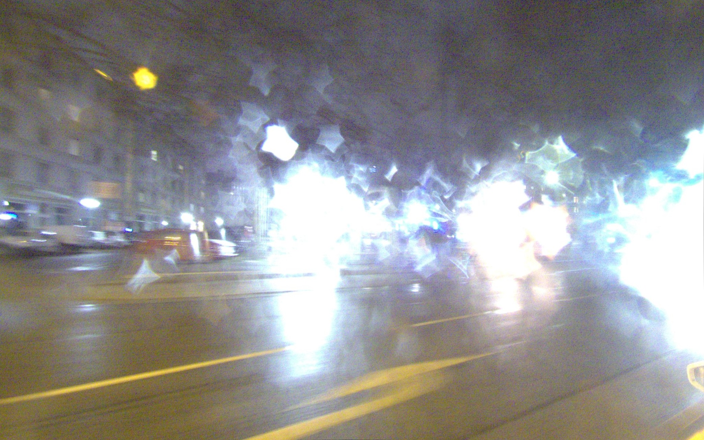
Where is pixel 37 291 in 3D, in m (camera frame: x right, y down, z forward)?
(-6.81, 1.48, 7.88)

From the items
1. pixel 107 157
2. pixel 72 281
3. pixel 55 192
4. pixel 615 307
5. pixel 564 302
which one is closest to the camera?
pixel 615 307

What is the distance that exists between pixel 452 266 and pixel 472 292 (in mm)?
8493

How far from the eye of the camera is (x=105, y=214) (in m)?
38.6

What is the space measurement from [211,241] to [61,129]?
86.1 ft

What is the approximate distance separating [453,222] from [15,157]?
50.8 meters

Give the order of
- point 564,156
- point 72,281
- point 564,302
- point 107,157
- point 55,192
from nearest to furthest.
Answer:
point 564,302 < point 72,281 < point 564,156 < point 55,192 < point 107,157

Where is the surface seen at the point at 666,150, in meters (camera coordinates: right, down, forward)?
(29.01, -6.21, 33.22)

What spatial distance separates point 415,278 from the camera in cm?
1149

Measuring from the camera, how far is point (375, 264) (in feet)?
48.4

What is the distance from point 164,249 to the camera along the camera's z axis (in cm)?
1509

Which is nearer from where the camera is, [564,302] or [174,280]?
[564,302]

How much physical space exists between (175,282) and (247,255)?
738 centimetres

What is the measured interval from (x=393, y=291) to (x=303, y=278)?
10575 millimetres

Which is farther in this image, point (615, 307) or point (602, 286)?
point (602, 286)

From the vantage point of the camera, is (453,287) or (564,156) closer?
(453,287)

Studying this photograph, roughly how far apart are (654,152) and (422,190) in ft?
130

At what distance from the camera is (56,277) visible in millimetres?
9512

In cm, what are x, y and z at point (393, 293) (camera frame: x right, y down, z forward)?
(235, 401, 2049)

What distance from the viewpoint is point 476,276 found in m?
13.3

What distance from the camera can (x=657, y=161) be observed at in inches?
1384

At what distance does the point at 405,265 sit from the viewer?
1545 cm

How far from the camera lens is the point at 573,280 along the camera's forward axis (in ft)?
35.6
